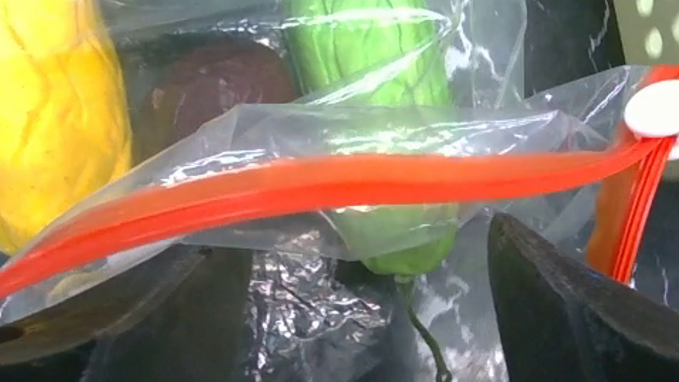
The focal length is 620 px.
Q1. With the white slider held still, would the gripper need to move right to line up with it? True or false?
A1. true

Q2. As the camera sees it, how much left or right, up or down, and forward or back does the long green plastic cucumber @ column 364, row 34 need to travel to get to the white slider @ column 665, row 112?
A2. right: 0.063m, down: 0.026m, back: 0.051m

